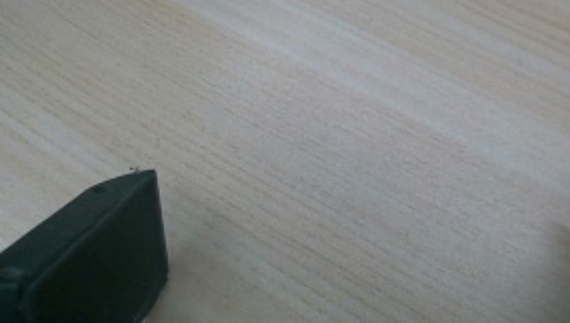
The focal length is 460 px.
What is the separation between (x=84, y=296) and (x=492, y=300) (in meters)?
0.077

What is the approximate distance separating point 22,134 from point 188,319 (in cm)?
6.6

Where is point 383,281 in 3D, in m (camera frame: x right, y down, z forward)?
(0.021, 0.026, 0.098)

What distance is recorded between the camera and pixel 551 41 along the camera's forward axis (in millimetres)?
121

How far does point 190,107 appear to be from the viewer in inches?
4.86

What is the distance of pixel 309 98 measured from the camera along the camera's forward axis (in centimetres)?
12.1

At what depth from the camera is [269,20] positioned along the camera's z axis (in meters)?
0.134

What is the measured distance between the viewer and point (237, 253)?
10.5cm

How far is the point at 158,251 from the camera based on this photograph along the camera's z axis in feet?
0.280

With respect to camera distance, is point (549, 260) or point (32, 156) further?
point (32, 156)

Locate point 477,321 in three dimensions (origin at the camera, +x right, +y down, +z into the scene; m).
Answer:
(0.040, 0.033, 0.092)

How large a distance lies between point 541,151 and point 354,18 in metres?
0.063

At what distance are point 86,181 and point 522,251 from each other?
0.103m

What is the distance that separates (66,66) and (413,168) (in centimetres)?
9.7

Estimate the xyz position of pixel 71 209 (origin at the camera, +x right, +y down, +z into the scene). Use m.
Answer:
(-0.031, 0.007, 0.073)

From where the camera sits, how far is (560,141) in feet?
0.353

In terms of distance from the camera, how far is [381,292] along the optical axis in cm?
9.7

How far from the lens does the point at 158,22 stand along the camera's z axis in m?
0.138

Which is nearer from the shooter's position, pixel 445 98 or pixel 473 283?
pixel 473 283

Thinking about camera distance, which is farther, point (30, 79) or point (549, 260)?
point (30, 79)
